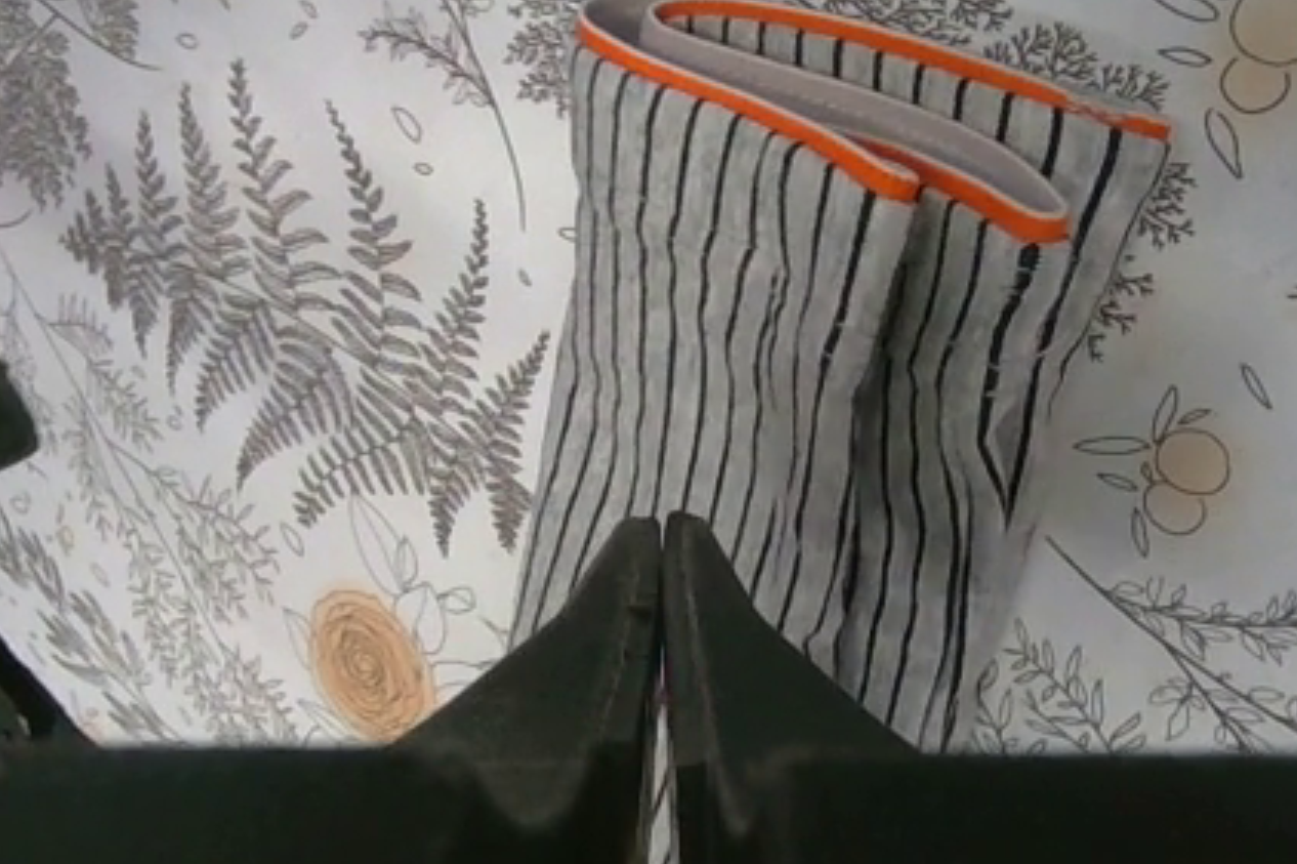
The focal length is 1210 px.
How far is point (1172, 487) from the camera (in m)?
0.174
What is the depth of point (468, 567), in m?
0.257
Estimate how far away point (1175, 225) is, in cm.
16.5
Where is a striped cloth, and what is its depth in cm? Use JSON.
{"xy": [852, 232], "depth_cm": 15.2}
